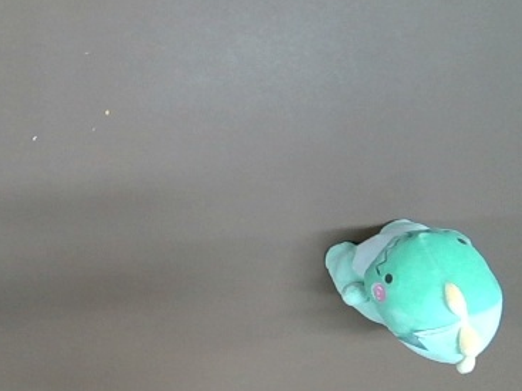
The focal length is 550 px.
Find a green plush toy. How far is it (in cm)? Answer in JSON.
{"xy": [417, 279], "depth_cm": 43.5}
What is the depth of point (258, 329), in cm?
62.3
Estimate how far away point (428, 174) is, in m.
0.587
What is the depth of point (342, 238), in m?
0.601
